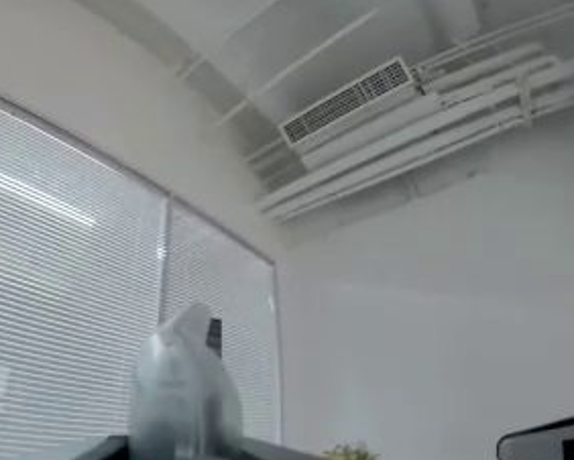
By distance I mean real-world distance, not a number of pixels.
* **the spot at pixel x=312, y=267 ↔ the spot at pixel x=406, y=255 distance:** 0.66 meters
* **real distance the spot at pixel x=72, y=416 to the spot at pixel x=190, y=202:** 1.22 meters
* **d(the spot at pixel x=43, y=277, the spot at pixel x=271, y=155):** 1.99 meters
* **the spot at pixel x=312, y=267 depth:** 2.42 meters
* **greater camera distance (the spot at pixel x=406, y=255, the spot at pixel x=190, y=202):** The spot at pixel x=406, y=255
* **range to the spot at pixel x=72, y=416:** 0.70 meters
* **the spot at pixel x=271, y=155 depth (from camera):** 2.52 meters
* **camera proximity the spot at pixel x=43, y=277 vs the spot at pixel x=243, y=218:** The spot at pixel x=43, y=277
